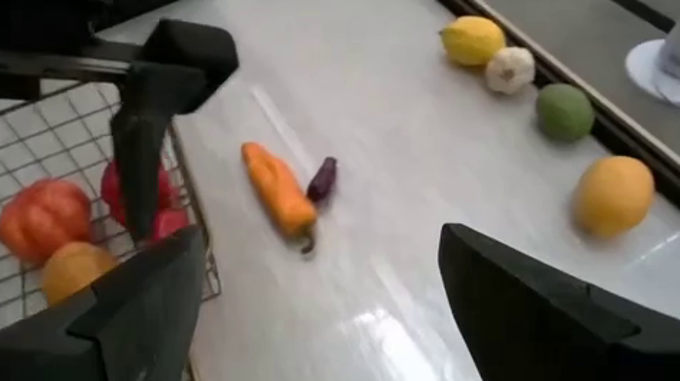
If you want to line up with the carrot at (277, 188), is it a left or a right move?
left
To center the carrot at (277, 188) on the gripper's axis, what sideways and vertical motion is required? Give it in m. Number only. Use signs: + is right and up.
[-0.015, -0.117]
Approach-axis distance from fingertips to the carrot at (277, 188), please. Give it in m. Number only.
0.313
